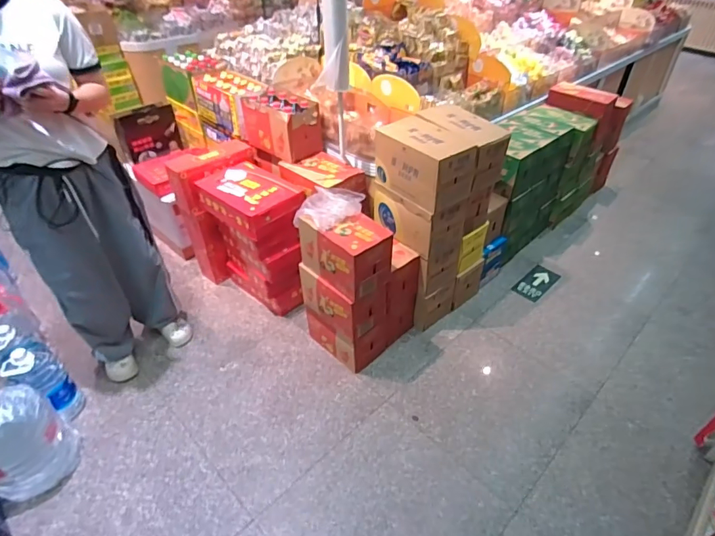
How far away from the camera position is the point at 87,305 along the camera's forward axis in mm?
1662

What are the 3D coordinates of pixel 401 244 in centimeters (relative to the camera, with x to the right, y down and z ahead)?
(19.3, -10.2, 183.3)

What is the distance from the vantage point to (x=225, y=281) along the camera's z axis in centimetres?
234.7

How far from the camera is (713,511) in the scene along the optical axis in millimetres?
1311

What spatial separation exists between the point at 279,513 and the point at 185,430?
0.504 meters

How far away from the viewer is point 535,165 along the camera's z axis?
84.29 inches

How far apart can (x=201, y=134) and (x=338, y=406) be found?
1703mm

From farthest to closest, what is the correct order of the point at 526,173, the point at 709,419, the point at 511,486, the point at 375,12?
the point at 375,12 > the point at 526,173 > the point at 709,419 > the point at 511,486

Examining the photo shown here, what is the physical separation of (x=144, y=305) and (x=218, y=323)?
341 mm

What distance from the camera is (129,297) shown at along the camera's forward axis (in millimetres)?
1854

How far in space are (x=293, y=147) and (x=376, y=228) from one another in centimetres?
63.0

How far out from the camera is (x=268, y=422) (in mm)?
1703

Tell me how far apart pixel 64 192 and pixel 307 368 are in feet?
3.521

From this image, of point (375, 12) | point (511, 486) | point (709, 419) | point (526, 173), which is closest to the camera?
point (511, 486)

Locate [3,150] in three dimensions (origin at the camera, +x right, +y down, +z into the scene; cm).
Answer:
(-99.5, -33.2, 131.2)

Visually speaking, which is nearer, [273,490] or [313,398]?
[273,490]

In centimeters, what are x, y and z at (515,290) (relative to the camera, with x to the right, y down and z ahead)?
(85.9, 11.9, 228.8)

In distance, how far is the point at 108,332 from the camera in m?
1.823

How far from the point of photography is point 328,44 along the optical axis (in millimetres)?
1618

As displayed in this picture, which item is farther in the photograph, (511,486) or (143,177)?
(143,177)

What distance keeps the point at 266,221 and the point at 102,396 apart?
0.963m

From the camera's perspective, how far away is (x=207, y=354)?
199.0cm
